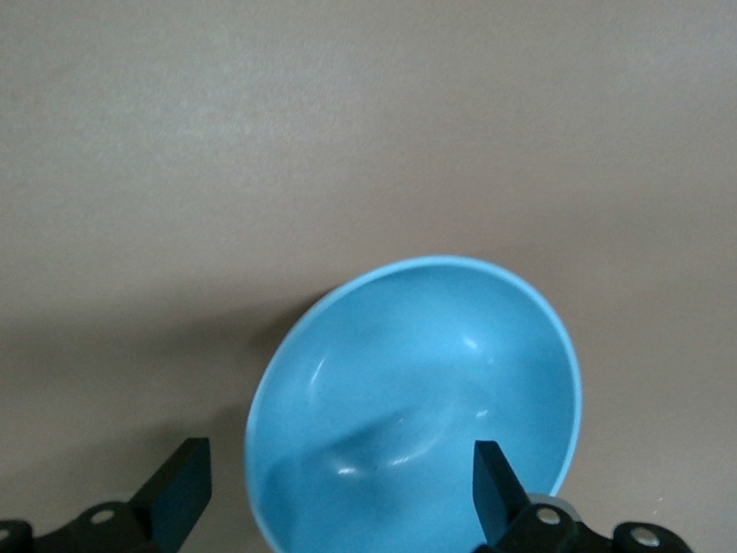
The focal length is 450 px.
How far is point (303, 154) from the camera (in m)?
0.191
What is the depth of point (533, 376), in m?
0.194
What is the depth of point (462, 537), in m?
0.195
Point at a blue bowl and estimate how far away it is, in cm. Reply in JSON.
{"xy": [431, 356], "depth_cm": 20.9}
